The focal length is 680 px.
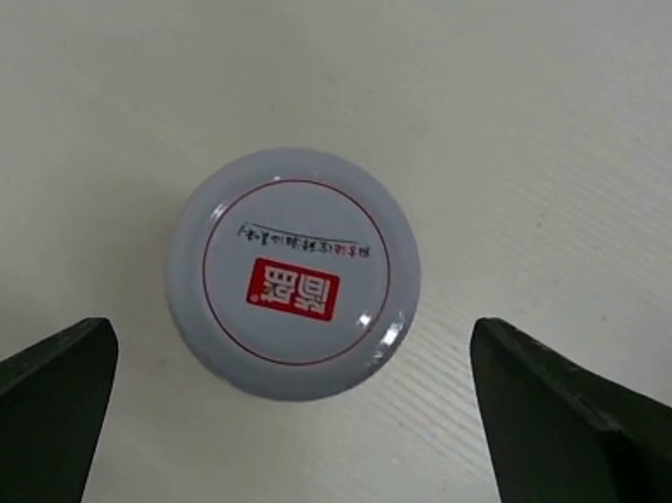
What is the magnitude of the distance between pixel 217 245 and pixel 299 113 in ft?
0.40

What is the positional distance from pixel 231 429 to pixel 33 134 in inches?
5.19

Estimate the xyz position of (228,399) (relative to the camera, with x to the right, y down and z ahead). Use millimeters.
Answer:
(-39, 54, 243)

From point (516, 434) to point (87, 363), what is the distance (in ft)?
0.27

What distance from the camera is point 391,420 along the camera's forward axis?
0.25 m

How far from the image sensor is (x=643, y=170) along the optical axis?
285 mm

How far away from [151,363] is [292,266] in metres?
0.11

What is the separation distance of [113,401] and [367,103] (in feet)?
0.49

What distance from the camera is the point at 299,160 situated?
0.17 m

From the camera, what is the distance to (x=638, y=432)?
0.08 meters

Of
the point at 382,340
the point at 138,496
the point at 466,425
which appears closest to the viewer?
the point at 382,340

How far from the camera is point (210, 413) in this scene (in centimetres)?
24.1

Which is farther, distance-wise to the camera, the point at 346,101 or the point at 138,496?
the point at 346,101

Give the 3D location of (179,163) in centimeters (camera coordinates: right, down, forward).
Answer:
(-5.9, -3.3, 25.5)

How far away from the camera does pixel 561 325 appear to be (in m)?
0.27

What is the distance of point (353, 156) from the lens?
266 millimetres

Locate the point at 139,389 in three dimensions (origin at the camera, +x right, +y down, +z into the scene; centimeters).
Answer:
(-7.0, 4.9, 23.9)

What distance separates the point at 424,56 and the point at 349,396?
5.51 inches

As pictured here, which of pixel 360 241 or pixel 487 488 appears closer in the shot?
pixel 360 241

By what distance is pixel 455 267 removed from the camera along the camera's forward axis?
26.5cm

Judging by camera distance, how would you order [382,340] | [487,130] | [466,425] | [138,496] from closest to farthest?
[382,340]
[138,496]
[466,425]
[487,130]

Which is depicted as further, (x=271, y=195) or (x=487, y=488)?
(x=487, y=488)

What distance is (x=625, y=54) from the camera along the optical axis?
294 mm
